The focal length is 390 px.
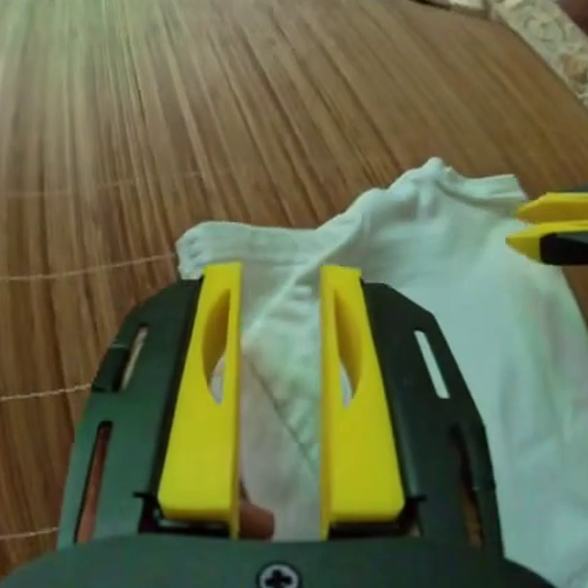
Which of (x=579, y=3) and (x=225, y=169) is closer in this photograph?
(x=225, y=169)

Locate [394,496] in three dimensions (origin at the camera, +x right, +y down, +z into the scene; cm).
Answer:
(1.9, 3.7, 6.6)

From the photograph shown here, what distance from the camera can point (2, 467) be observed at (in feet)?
0.56

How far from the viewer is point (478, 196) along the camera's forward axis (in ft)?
1.11

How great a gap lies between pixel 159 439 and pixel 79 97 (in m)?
0.34

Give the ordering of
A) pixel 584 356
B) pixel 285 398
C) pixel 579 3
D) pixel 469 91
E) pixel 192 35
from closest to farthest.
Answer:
1. pixel 285 398
2. pixel 584 356
3. pixel 192 35
4. pixel 469 91
5. pixel 579 3

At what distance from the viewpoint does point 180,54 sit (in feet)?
1.16

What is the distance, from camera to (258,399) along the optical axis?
220mm

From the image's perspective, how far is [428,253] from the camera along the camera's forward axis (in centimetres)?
30.6

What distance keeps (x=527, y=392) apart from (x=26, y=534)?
0.35 m

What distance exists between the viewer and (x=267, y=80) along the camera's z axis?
1.212 feet

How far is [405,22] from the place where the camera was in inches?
21.41

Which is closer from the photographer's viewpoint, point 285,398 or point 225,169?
point 285,398

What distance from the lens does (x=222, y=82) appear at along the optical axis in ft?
1.15

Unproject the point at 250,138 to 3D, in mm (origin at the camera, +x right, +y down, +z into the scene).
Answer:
(-38, -137, 328)

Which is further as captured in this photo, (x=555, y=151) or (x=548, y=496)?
(x=555, y=151)

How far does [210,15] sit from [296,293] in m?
0.38

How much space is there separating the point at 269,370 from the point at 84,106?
276mm

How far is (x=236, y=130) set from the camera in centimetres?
32.8

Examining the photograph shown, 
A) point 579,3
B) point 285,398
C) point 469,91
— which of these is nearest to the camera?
point 285,398

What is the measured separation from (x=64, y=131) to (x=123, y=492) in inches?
12.41

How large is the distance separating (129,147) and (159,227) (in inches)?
3.28

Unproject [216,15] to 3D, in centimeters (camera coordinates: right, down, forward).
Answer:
(-9.3, -34.0, 39.9)
